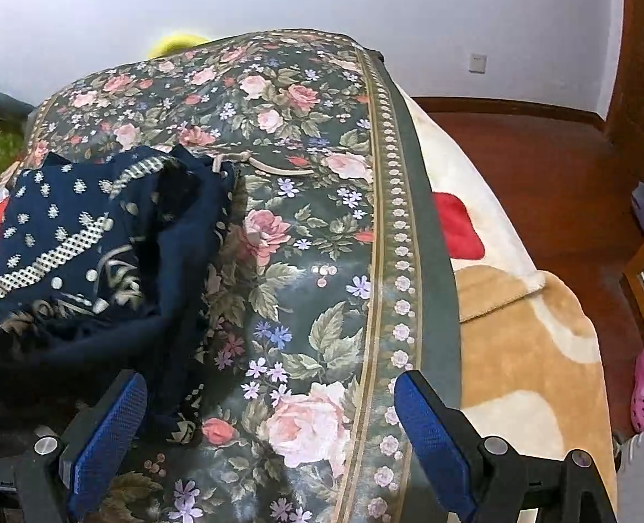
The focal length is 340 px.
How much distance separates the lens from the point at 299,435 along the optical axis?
0.18m

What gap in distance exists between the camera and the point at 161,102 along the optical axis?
1.684 ft

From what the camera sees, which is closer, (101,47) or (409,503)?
(409,503)

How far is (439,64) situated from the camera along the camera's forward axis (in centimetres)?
125.4

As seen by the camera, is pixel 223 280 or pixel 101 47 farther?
pixel 101 47

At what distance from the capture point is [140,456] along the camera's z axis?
161mm

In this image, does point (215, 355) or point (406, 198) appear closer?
point (215, 355)

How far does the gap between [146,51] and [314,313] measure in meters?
1.45

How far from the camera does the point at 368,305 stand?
9.23 inches

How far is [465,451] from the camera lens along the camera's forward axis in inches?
2.70

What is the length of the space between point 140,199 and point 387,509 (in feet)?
0.78

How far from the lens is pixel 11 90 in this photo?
39.64 inches

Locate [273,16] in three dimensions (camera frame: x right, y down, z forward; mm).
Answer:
(-142, -965, 1072)

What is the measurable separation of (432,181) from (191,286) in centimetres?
27.7

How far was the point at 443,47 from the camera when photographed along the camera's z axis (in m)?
1.19

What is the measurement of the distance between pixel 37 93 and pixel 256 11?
3.728 feet

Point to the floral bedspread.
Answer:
[306,263]

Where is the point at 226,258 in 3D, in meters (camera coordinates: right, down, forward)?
(-0.078, -0.003, 0.272)
